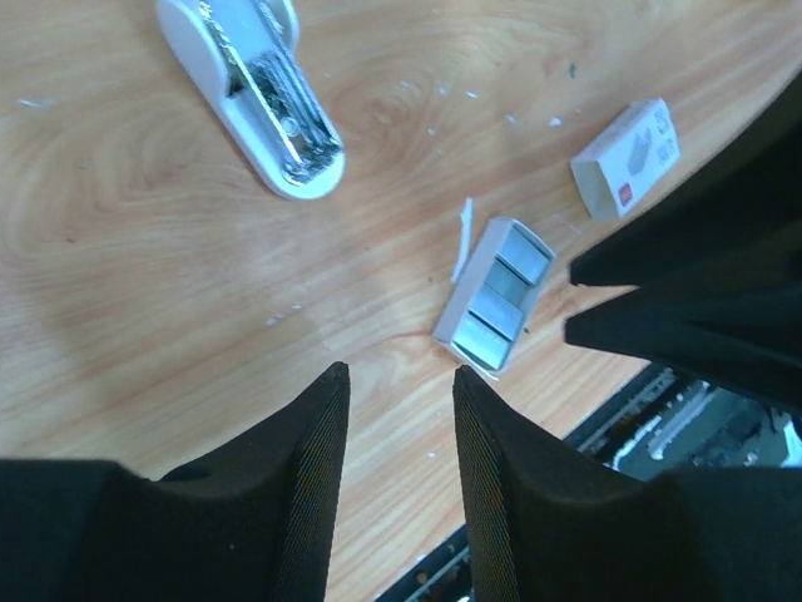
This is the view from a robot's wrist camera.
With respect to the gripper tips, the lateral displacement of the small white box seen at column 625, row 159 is 0.097 m right.
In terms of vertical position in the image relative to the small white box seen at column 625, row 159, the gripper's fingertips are further down.
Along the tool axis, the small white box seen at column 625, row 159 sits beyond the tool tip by 0.121 m.
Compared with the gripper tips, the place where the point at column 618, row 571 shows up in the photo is lower.
